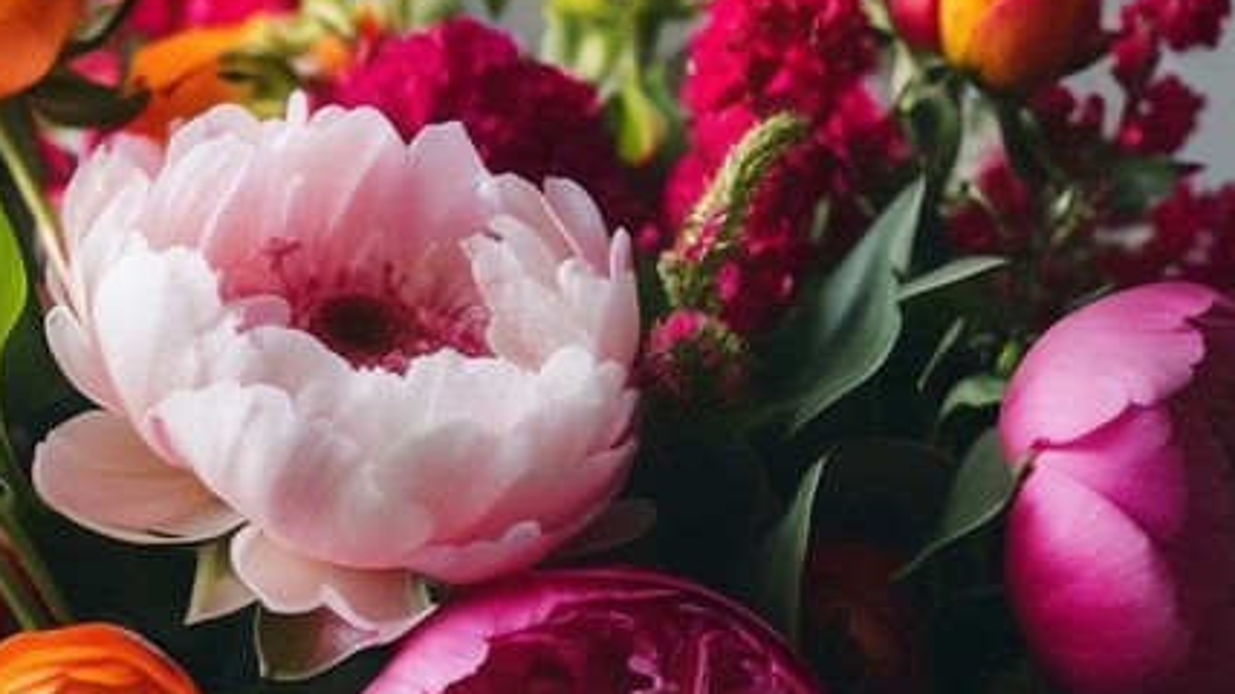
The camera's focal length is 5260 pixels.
3D distance between the surface at [695, 455] and the white flower at [336, 362] - 4.0 inches
direct distance the surface at [293, 423]–the surface at [198, 198] - 2.5 inches
estimated depth of the white flower at [336, 362] - 41.3 inches
